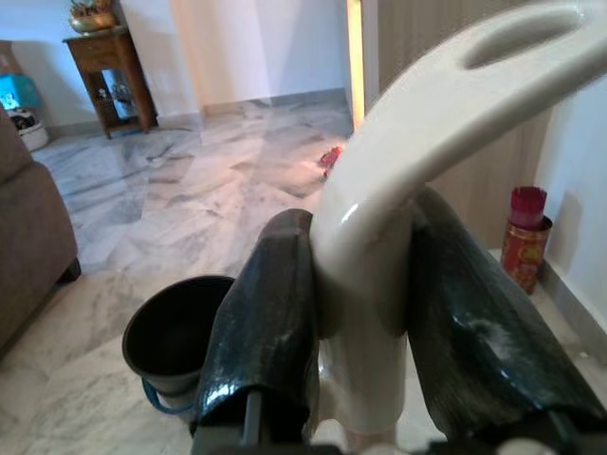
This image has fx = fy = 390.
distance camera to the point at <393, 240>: 0.066 m
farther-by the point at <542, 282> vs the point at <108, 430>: 0.160 m
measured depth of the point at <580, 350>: 0.907 m
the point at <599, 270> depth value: 0.862 m
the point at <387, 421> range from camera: 0.105 m
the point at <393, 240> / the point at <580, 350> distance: 1.099 m
